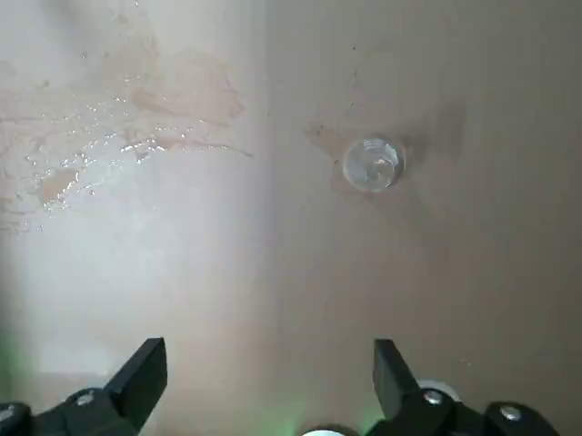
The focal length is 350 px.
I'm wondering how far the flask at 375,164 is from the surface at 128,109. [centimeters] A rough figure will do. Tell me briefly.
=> As the crow flies, the surface at 128,109 to the flask at 375,164 is 42 centimeters.
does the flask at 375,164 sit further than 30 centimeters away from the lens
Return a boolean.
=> true
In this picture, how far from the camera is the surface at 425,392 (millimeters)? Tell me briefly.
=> The camera sees the surface at 425,392 at a depth of 98 millimeters.
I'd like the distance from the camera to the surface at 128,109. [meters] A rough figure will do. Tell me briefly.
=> The distance between the lens and the surface at 128,109 is 0.59 meters.
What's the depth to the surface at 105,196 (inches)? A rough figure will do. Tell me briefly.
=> In camera coordinates, the surface at 105,196 has a depth of 25 inches.
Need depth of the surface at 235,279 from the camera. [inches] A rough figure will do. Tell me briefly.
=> The surface at 235,279 is at a depth of 25 inches.
